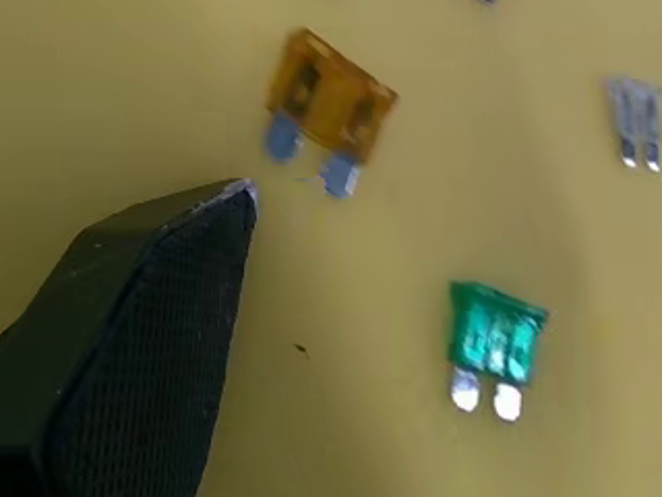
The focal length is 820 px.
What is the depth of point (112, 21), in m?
0.102
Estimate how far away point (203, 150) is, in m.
0.105
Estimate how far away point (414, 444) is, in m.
0.116
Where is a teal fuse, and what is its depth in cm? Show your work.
Position in the image: (495, 330)
Edge pixels: (468, 410), (502, 292)
Size in pixels = sqrt((502 - 468)^2 + (410 - 292)^2) = 123 px
True size ≈ 1.9 cm
Depth = focal length * true size / size in pixels = 820 * 1.9 / 123 = 12.7 cm
